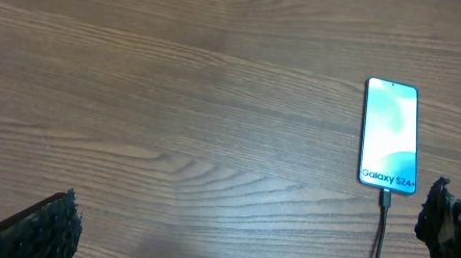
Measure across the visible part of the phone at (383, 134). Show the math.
Real size: about 7.8 cm
Endpoints: (362, 133), (417, 137)
Size in pixels = sqrt((417 - 362)^2 + (137 - 133)^2) = 55 px
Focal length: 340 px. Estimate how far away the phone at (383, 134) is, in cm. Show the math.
Depth = focal length * real size / size in pixels = 340 * 7.8 / 55 = 48.2 cm
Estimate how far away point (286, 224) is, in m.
0.409
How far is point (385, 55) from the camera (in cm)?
52.2
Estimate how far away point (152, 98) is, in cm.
45.7
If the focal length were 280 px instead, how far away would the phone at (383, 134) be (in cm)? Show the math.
Depth = focal length * real size / size in pixels = 280 * 7.8 / 55 = 39.7 cm
